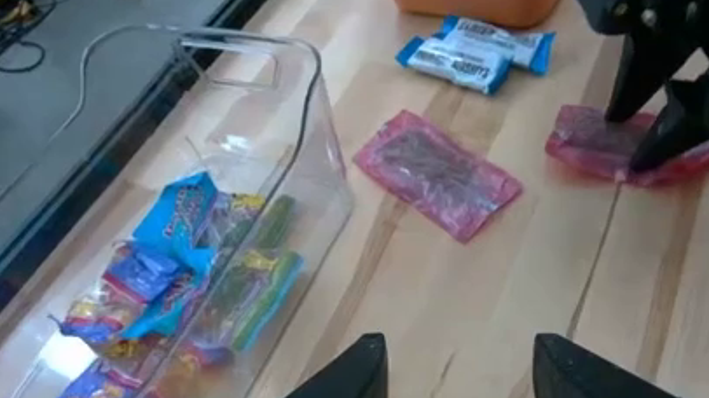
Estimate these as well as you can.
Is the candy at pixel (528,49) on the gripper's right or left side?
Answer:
right
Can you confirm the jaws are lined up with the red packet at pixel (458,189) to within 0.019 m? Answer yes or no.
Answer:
no
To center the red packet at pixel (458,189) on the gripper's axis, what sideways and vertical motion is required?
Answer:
0.020 m right; 0.027 m down
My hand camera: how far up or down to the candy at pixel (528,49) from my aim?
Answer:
0.058 m up
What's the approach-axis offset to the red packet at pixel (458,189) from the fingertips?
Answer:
0.258 m
